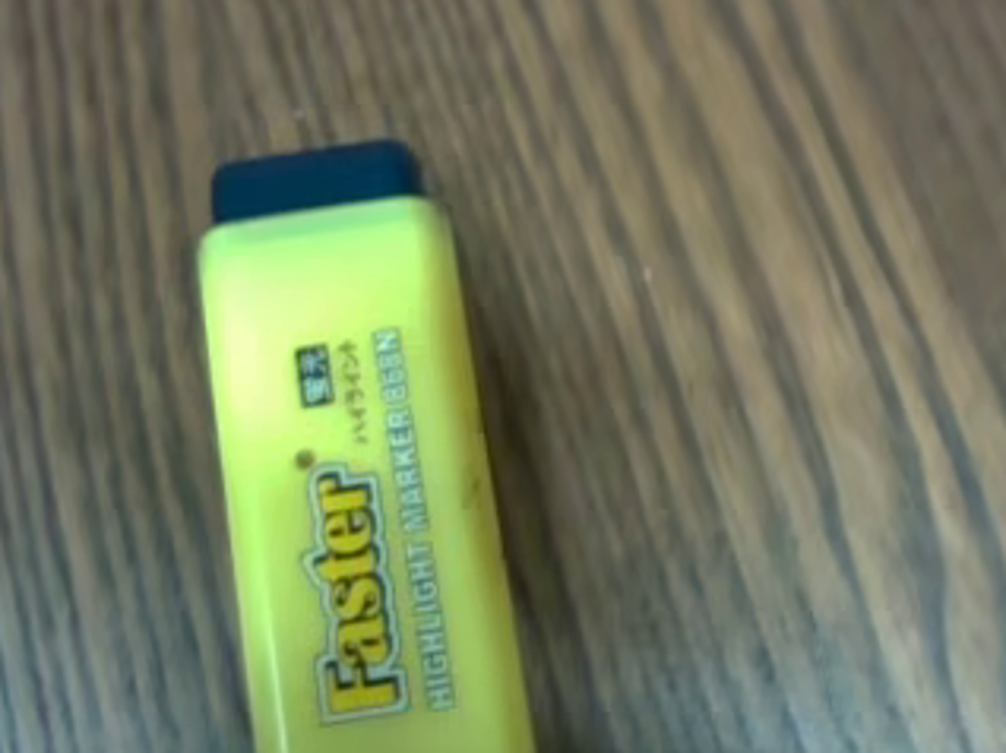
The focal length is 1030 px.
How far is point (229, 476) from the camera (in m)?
0.093
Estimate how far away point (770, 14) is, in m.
0.122
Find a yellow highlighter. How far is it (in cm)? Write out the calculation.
Position in the image: (371, 586)
Edges: (241, 615), (504, 581)
Apparent size = √((504 − 241)² + (615 − 581)²) = 265 px
Physical size ≈ 2.3 cm
Distance = focal length × physical size ÷ apparent size = 1030 × 2.3 ÷ 265 = 8.9 cm
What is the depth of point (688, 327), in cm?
11.3
